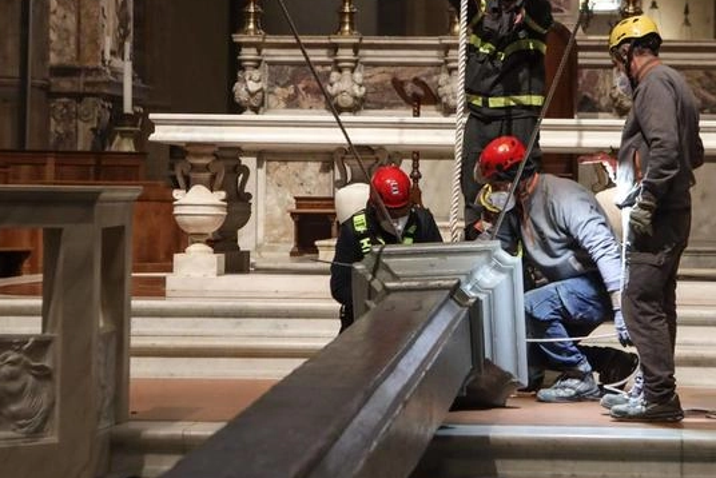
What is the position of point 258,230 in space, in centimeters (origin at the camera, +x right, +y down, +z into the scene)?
(-79, -7, 1172)

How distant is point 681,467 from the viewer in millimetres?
5576

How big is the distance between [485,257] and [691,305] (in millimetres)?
3286

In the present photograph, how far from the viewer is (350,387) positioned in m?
3.10

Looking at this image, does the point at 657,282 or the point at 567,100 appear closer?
the point at 657,282

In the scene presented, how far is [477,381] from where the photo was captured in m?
6.11

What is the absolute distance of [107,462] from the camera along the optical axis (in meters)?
6.01

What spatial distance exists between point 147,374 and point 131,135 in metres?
7.13

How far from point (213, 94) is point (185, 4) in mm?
1390

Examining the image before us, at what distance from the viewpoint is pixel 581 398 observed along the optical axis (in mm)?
6761

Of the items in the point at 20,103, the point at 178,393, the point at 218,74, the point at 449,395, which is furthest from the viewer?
the point at 218,74

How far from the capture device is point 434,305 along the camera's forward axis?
4601 millimetres

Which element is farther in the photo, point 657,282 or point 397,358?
point 657,282

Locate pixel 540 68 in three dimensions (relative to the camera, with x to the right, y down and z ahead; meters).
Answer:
(1.00, -0.93, 8.00)

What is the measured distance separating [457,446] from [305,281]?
353 cm

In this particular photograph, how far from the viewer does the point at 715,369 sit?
755 cm

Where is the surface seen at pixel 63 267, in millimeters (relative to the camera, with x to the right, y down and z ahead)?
(-1153, 112, 5858)

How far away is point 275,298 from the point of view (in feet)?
28.9

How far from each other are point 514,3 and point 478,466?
10.3 feet

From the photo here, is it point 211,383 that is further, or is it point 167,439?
point 211,383

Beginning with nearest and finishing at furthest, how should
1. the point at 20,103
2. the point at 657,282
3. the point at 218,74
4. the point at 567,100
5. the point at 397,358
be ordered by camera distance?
the point at 397,358, the point at 657,282, the point at 567,100, the point at 20,103, the point at 218,74

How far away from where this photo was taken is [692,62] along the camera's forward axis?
13141 mm

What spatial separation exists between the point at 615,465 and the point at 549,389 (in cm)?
119
